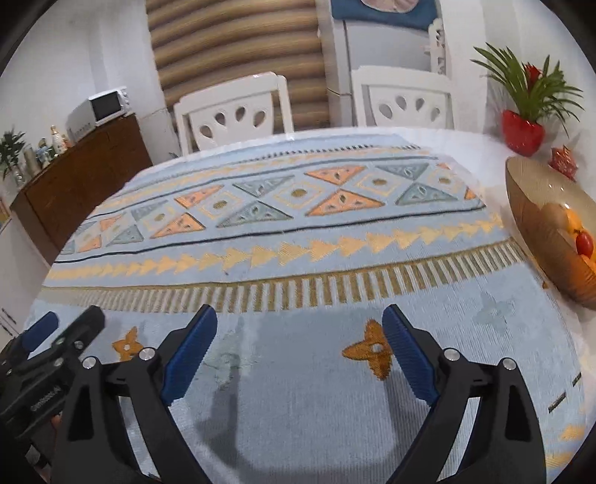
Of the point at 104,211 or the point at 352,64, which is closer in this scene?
the point at 104,211

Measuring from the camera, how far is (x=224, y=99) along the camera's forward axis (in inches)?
22.34

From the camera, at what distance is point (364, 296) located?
162mm

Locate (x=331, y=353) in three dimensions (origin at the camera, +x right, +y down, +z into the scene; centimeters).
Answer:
(2.1, 6.8, 13.4)

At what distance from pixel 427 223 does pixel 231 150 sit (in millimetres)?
426

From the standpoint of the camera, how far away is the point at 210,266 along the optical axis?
20.5 centimetres

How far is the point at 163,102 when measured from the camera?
134.7 centimetres

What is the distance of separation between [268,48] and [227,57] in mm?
304

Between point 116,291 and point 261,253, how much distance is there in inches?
6.83

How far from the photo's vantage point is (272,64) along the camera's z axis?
4.169 ft

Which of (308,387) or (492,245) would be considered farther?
(492,245)

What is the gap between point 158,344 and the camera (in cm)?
14.8

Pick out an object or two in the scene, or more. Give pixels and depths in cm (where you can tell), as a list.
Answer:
- patterned blue tablecloth (298, 238): 21.7 cm
- green plant (531, 103)
- translucent amber bowl (536, 231)
- red fruit (584, 242)
- orange fruit (572, 222)
- small red ornament (563, 162)

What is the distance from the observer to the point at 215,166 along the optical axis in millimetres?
381

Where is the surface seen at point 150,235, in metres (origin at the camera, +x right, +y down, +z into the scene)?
(-0.195, -0.014, 0.259)

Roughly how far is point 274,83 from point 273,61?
111.2cm

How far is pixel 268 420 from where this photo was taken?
0.105 m

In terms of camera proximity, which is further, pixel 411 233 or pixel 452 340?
pixel 411 233
